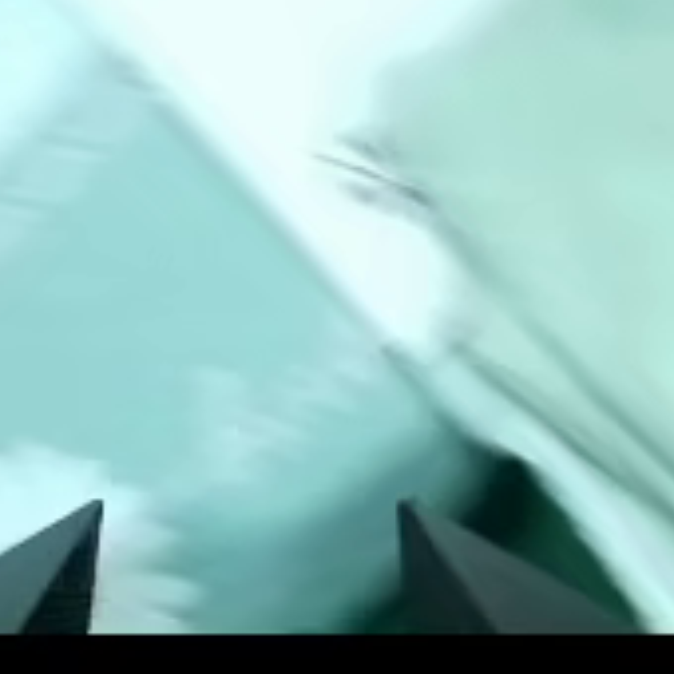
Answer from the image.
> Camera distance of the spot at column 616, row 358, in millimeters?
Its depth is about 404 mm.
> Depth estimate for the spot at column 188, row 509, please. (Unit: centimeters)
I'd estimate 38.1 cm.
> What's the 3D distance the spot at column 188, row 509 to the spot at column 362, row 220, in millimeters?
Around 143 mm.
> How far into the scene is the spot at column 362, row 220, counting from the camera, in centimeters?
The spot at column 362, row 220 sits about 38.4 cm away.
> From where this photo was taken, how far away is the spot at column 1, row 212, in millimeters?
The depth is 363 mm.
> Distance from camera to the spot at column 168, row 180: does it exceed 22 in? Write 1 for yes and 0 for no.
0
